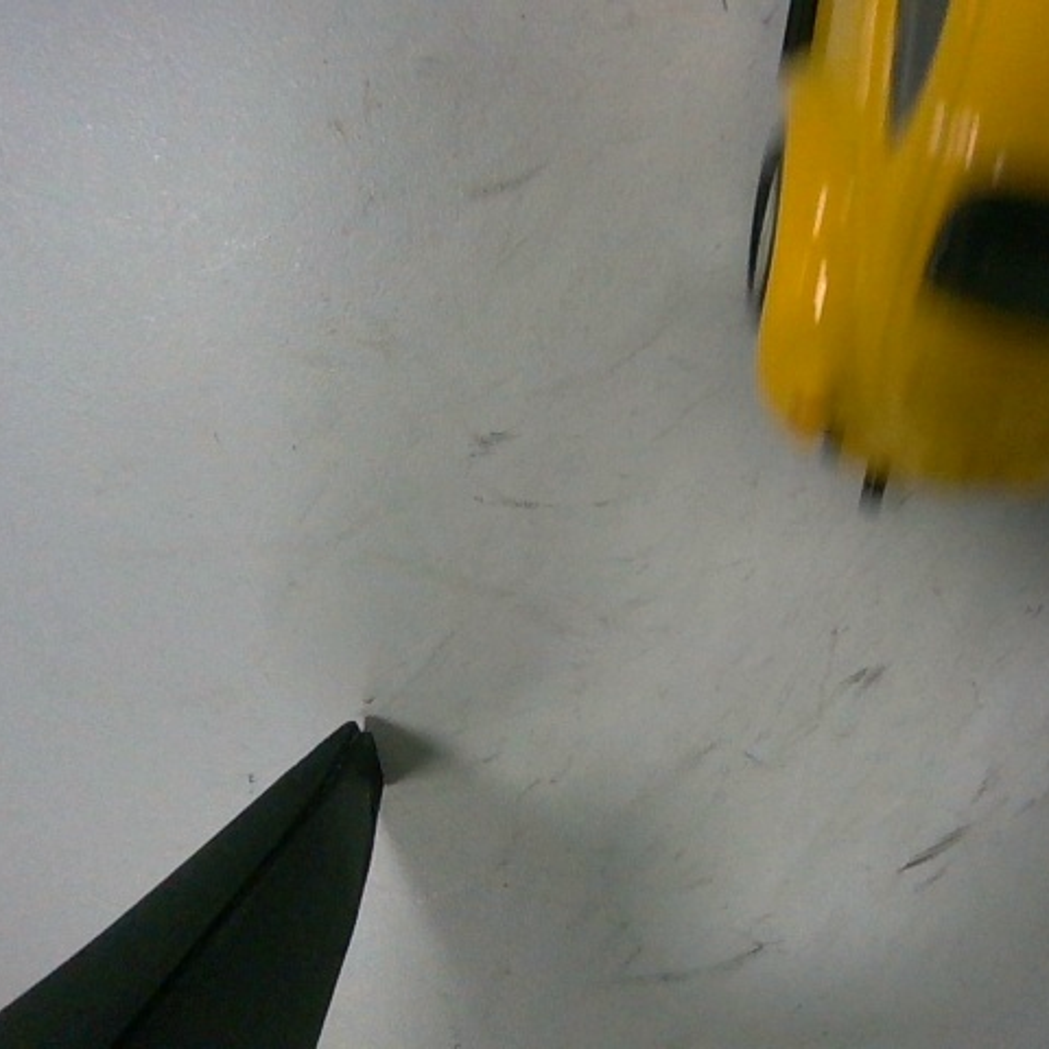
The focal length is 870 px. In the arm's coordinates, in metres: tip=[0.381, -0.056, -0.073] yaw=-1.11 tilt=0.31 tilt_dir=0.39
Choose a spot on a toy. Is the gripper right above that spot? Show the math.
Toy: pixel (1015, 243)
Spot straight below the gripper: (686, 717)
Error right in the picture ≈ 0.017 m
Error up in the picture ≈ 0.051 m
Picture right, in the arm's axes = (cos(yaw), sin(yaw)) = (cos(-1.11), sin(-1.11)) = (0.445, -0.896)
Picture up, in the arm's axes = (-sin(yaw), cos(yaw)) = (0.896, 0.445)
Move = error right · picture right + error up · picture up = 0.017 · (0.445, -0.896) + 0.051 · (0.896, 0.445) = (0.053, 0.007) m
New position = tip + move = (0.381, -0.056) + (0.053, 0.007) = (0.434, -0.049) m
Distance to move = √(0.053² + 0.007²) = 0.053 m
Lined up (within 0.02 m)? 0.053 ≥ 0.02, so no
